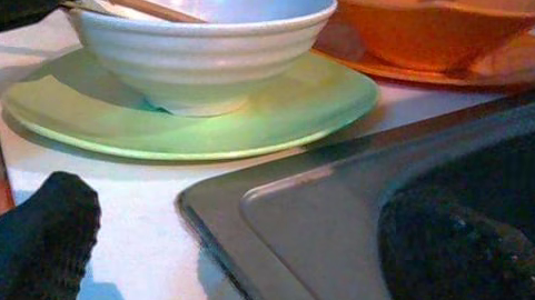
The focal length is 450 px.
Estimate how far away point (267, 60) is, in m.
0.219
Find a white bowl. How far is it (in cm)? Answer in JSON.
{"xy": [191, 68], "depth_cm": 21.1}
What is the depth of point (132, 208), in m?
0.196
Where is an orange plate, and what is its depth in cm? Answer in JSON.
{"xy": [531, 60], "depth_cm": 32.8}
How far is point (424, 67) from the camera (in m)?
0.339
